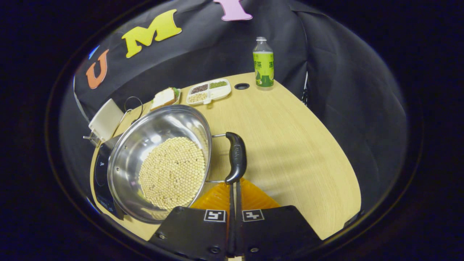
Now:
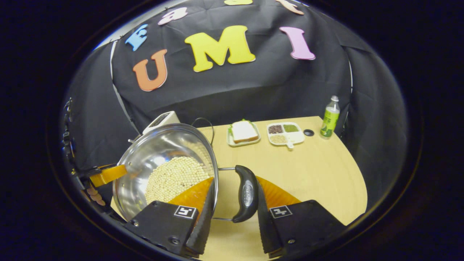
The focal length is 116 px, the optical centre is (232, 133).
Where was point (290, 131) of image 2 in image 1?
[215, 87]
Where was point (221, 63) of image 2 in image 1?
[149, 43]
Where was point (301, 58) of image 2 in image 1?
[234, 19]
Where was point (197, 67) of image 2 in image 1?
[129, 54]
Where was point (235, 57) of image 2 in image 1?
[161, 35]
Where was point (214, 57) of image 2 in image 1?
[142, 40]
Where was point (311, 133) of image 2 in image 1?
[246, 86]
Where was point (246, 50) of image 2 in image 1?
[172, 26]
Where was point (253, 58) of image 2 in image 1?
[180, 31]
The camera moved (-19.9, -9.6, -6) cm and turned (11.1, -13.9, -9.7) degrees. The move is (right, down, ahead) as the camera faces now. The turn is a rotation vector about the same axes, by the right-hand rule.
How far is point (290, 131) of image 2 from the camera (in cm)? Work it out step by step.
Same point in image 1: (215, 87)
Lens distortion: too large to triangulate
Estimated depth ≈ 48.0 cm
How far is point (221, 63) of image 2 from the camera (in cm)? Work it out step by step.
Same point in image 1: (149, 43)
Lens distortion: too large to triangulate
Estimated depth ≈ 54.4 cm
